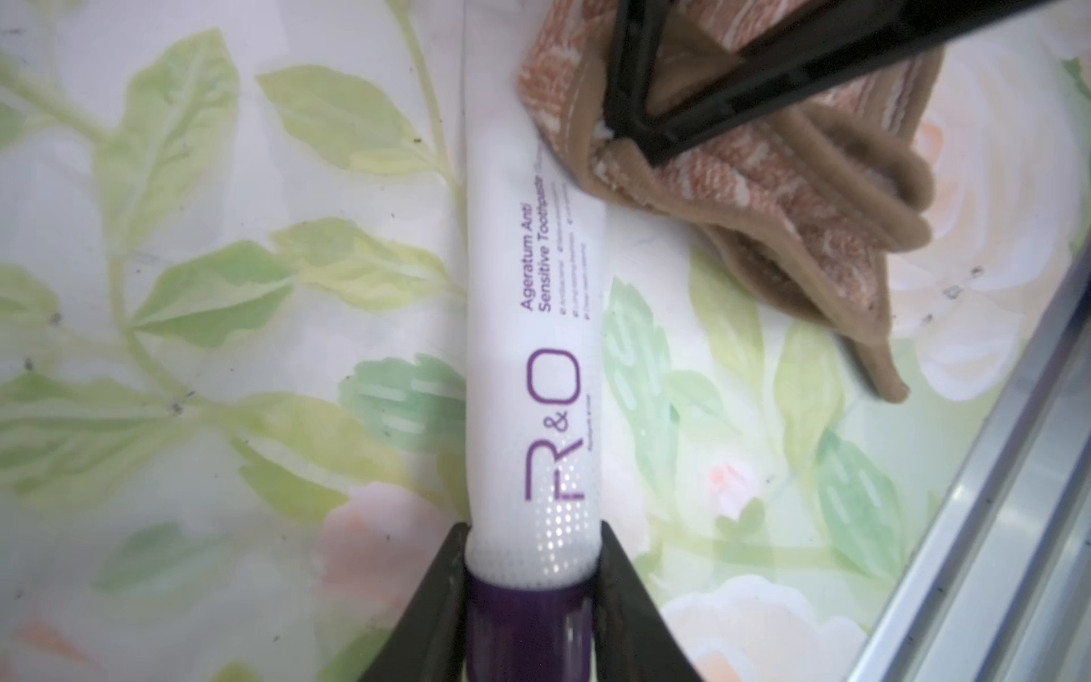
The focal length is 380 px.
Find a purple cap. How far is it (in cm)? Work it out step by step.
Location: (529, 626)
Endpoints: (465, 627), (592, 630)
Span in pixels = √((592 − 465)² + (630 − 627)²) = 127 px
True span ≈ 2.5 cm
Depth = focal length × true span / span in pixels = 380 × 2.5 / 127 = 7.5 cm
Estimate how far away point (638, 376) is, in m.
0.111
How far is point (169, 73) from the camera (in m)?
0.096
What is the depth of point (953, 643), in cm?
12.2
